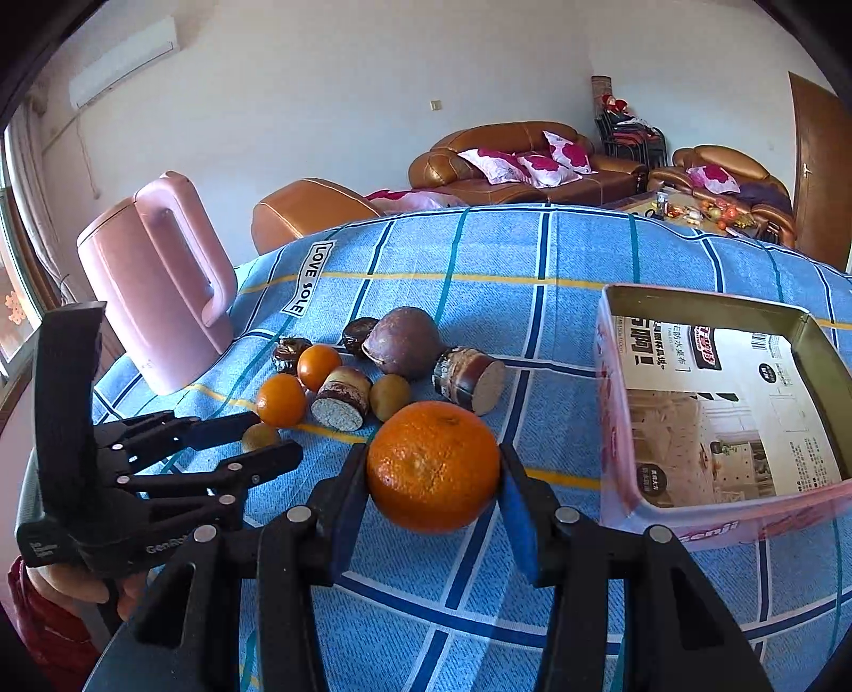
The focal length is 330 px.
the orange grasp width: 0.044 meters
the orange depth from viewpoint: 0.095 meters
